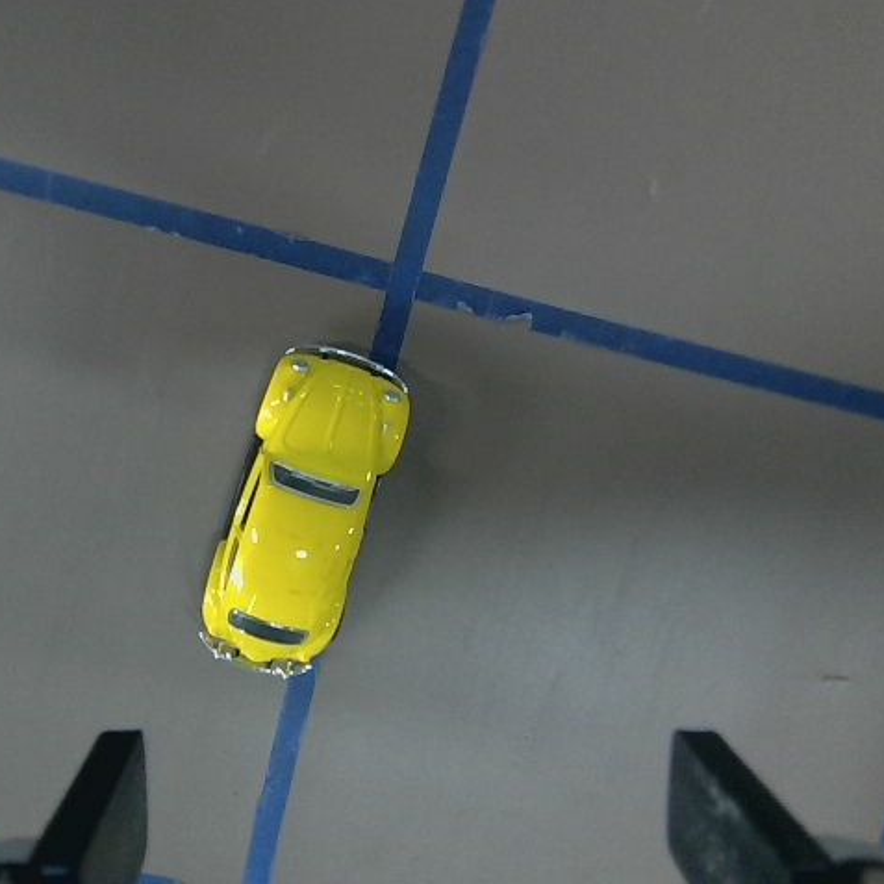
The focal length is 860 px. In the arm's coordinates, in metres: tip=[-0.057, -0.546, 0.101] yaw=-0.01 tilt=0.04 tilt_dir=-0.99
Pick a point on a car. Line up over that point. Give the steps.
Car: at (332, 419)
Going straight down, the gripper lands at: (367, 567)
Error right in the image ≈ -0.009 m
Error up in the image ≈ 0.050 m
Image right, in the arm's axes = (cos(yaw), sin(yaw)) = (cos(-0.01), sin(-0.01)) = (1.000, -0.010)
Image up, in the arm's axes = (-sin(yaw), cos(yaw)) = (0.010, 1.000)
Move = error right × image right + error up × image up = -0.009 × (1.000, -0.010) + 0.050 × (0.010, 1.000) = (-0.008, 0.050) m
Target = tip + move = (-0.057, -0.546) + (-0.008, 0.050) = (-0.065, -0.496) m
Length of the move = √((-0.008)² + 0.050²) = 0.051 m
Lined up before moving (within 0.02 m)? 0.051 ≥ 0.02, so no
